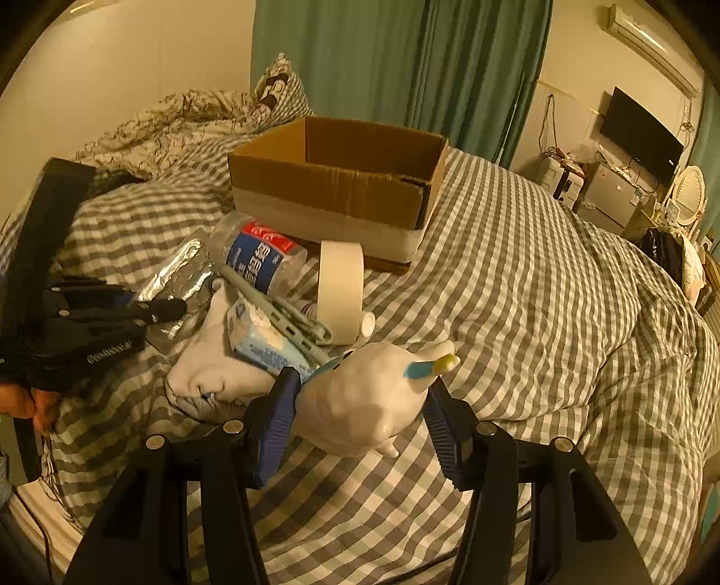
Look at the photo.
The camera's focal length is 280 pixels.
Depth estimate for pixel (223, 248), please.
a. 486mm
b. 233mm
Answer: b.
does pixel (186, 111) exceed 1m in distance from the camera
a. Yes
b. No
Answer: b.
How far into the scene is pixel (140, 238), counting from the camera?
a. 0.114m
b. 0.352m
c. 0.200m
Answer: c.
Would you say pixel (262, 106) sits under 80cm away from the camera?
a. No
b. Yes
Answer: b.
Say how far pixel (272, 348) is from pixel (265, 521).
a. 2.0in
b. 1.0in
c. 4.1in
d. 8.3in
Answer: c.
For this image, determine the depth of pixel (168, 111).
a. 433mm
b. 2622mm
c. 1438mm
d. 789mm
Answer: a.
